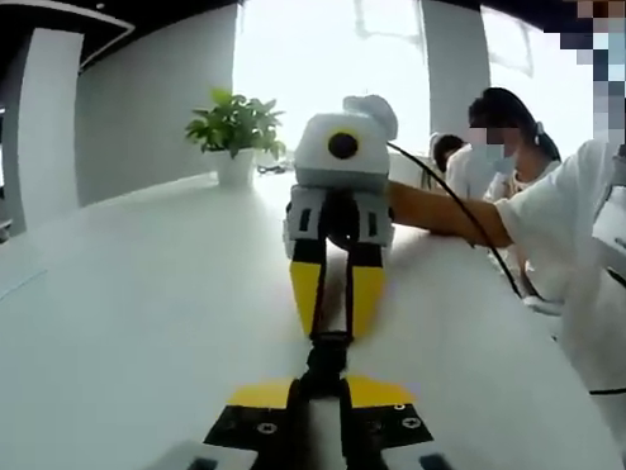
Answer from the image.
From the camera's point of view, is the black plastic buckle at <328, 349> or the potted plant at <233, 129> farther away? potted plant
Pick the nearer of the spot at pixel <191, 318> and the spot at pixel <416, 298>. spot at pixel <191, 318>
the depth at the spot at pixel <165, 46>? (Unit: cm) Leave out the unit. 191.9
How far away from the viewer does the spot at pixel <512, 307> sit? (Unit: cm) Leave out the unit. 17.5
